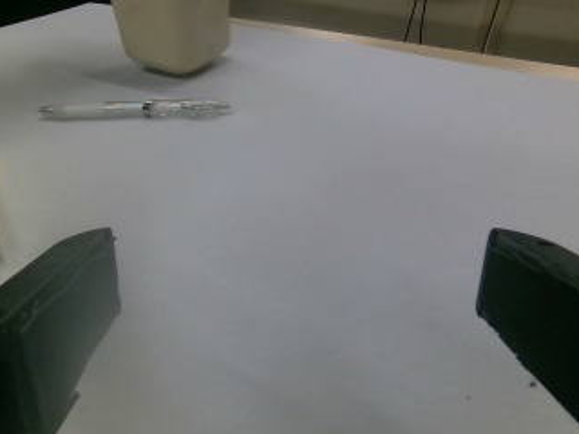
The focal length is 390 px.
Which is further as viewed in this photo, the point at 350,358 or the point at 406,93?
the point at 406,93

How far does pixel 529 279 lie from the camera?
84 mm

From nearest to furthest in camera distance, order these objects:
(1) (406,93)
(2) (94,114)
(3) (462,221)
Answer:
1. (3) (462,221)
2. (2) (94,114)
3. (1) (406,93)

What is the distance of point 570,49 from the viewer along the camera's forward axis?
4.069ft

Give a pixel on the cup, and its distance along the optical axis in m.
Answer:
[170, 31], 0.305 m

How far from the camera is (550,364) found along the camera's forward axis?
0.264ft

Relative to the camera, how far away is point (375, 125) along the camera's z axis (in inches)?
10.89

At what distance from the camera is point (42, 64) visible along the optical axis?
1.220 feet

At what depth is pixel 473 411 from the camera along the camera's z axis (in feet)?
0.427

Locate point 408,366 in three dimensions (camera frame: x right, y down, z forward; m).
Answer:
(0.041, 0.052, 0.141)

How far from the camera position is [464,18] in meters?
1.288

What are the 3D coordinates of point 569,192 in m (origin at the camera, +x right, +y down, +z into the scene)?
(0.149, -0.013, 0.220)

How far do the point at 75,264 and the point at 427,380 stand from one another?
119 mm

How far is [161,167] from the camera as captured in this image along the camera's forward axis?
0.235 meters

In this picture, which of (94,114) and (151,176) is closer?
(151,176)

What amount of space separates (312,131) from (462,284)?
144mm

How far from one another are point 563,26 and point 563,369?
4.900 ft

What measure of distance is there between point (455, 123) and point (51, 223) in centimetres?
26.0
